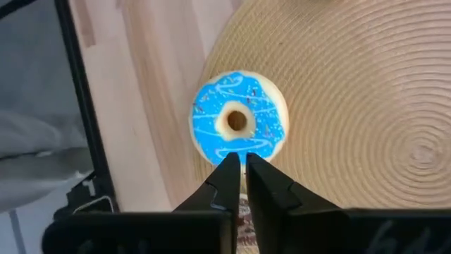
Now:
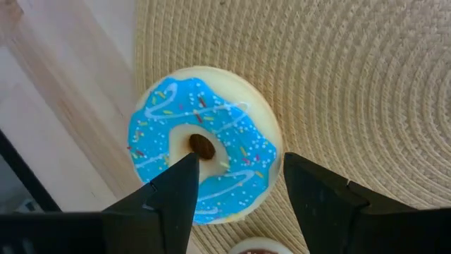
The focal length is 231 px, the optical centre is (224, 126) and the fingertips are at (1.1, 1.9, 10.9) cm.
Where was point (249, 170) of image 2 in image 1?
[266, 140]
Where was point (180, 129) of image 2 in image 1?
[232, 103]
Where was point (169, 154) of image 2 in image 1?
[218, 116]
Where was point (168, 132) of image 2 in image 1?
[225, 102]
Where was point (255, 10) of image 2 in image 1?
[298, 54]
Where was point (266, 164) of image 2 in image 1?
[276, 140]
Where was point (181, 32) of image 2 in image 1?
[249, 49]
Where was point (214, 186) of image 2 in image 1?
[240, 144]
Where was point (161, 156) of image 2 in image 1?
[213, 116]
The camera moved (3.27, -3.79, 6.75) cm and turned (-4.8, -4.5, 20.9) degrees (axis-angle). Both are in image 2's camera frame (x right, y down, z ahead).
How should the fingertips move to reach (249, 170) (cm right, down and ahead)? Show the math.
Same point in image 1: (266, 140)
Lens distortion: small
Without the rotation = (266, 140) rotated by (4.8, 4.5, -20.9) degrees = (283, 102)
Shift in y = 102 - 170 = -68 px
Pixels from centre = 102 - 126 = -24 px
Depth = (focal length · move down - pixels from centre · move ahead) / shift = (231 · (-3.79) - (-24) · 6.75) / (-68) = (-875.49 - (-162)) / (-68) = -713.49 / (-68) = 10.5 cm
Right of the camera = (x - centre x) · depth / focal length = (249 - 224) · 10.5 / 231 = 1.1 cm
Down from the camera = (y - centre y) · depth / focal length = (170 - 126) · 10.5 / 231 = 2.0 cm
Offset = (right, down, depth) - fingertips = (1.1, 2.0, 10.5) - (1.1, 1.9, 10.9) = (0.0, 0.1, -0.4) cm
Between the fingers? yes
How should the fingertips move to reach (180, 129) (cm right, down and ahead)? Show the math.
Same point in image 1: (232, 103)
Lens distortion: small
Without the rotation = (232, 103) rotated by (4.8, 4.5, -20.9) degrees = (238, 79)
Shift in x = 238 - 180 = 58 px
Pixels from centre = 238 - 224 = 14 px
Depth = (focal length · move right - pixels from centre · move ahead) / shift = (231 · 3.27 - 14 · 6.75) / 58 = (755.37 - 94.5) / 58 = 660.87 / 58 = 11.4 cm
Right of the camera = (x - centre x) · depth / focal length = (180 - 224) · 11.4 / 231 = -2.2 cm
Down from the camera = (y - centre y) · depth / focal length = (129 - 126) · 11.4 / 231 = 0.1 cm
Offset = (right, down, depth) - fingertips = (-2.2, 0.1, 11.4) - (1.1, 1.9, 10.9) = (-3.3, -1.8, 0.5) cm
Between the fingers? maybe
